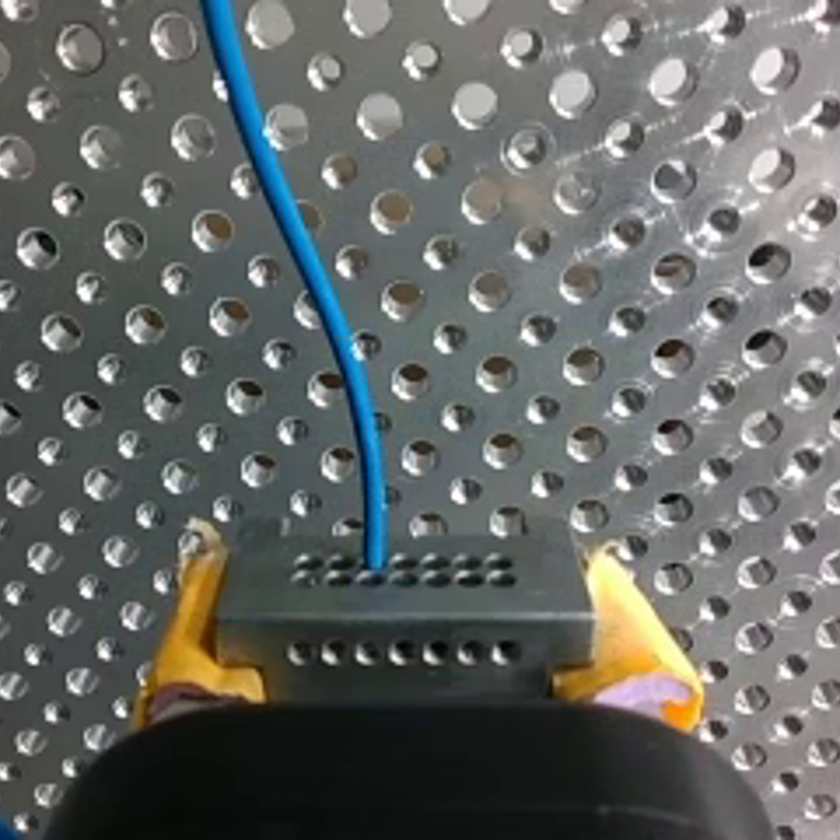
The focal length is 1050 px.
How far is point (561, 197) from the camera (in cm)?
22.8
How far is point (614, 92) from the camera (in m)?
0.22
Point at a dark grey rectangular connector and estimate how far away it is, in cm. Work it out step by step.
Position in the image: (456, 624)
Endpoints: (218, 612), (589, 612)
Size in the image = 589 - 218 = 371 px
Actual size ≈ 4.2 cm
Depth = focal length * actual size / size in the image = 1050 * 4.2 / 371 = 11.9 cm
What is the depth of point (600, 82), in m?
0.22
